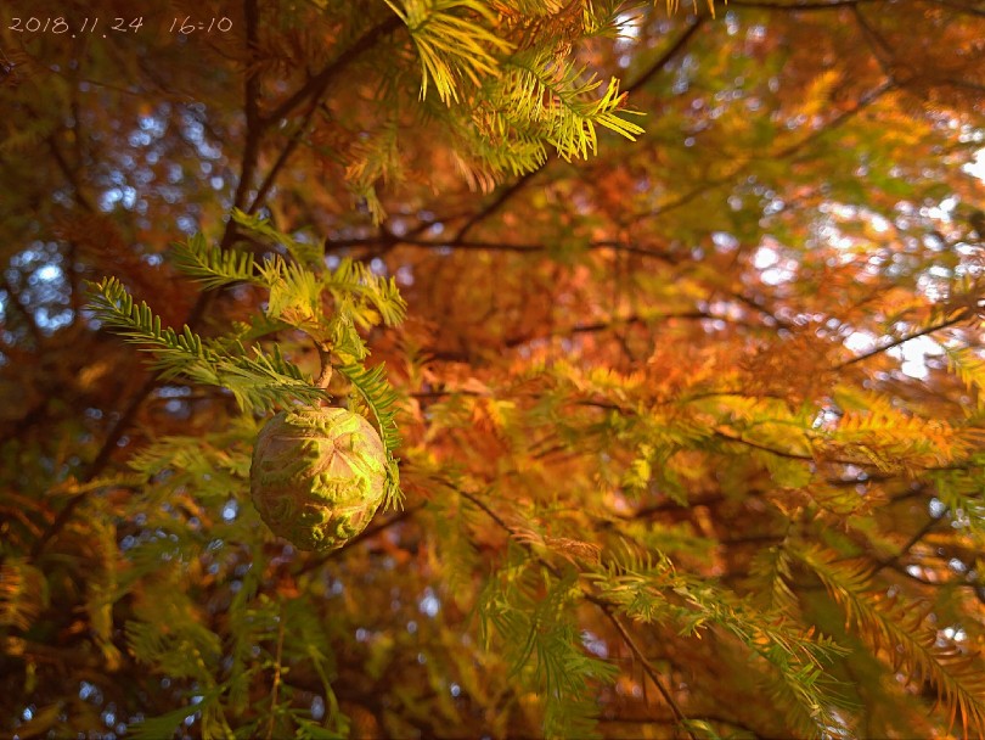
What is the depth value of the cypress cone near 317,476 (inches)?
Approx. 5.8 in
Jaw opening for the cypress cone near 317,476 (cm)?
Approx. 2.6 cm
